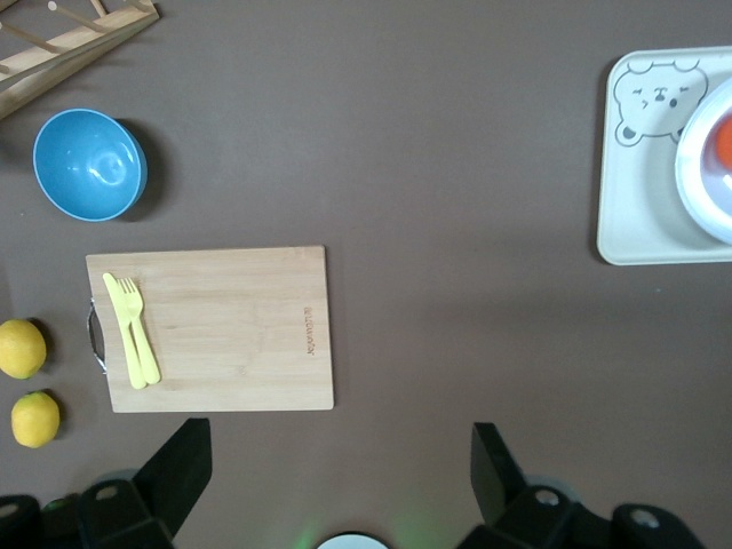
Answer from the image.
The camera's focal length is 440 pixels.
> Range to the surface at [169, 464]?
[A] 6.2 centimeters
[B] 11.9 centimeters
B
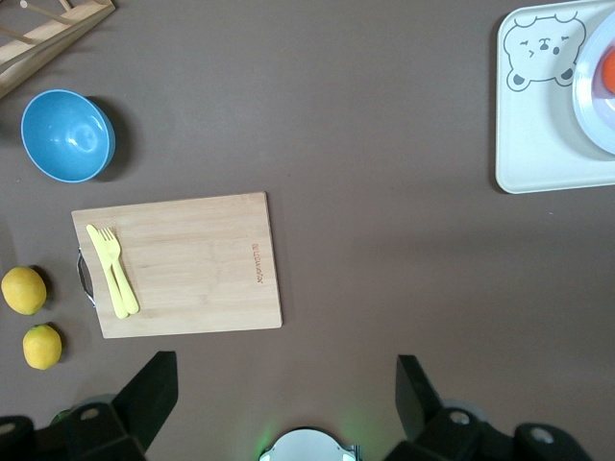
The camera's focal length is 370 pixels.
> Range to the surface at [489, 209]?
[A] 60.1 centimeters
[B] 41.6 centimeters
A
